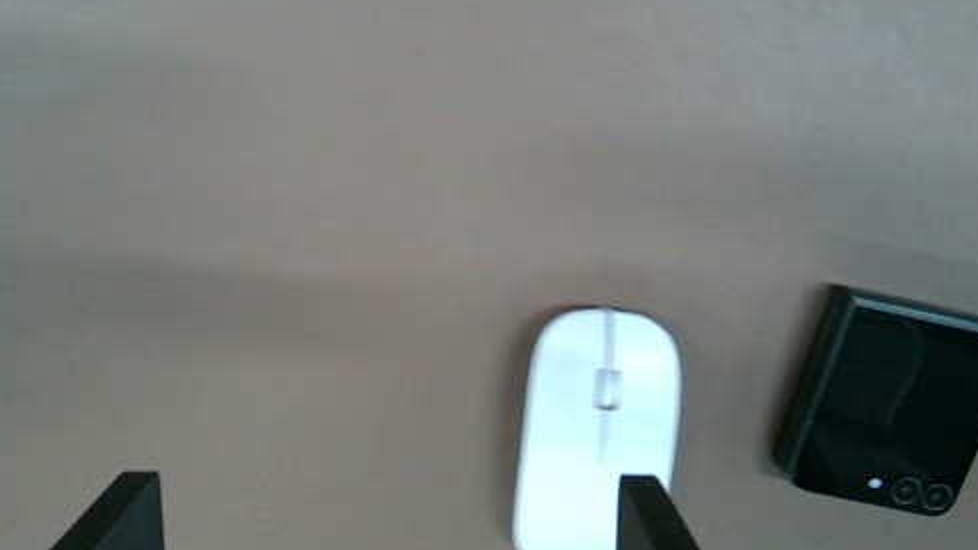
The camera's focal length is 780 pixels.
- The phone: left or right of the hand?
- Right, no doubt.
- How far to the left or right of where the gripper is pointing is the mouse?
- About 7.0 cm to the right, I think.
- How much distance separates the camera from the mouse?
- About 28.8 cm from the camera.
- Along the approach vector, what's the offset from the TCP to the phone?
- 13.5 cm more.
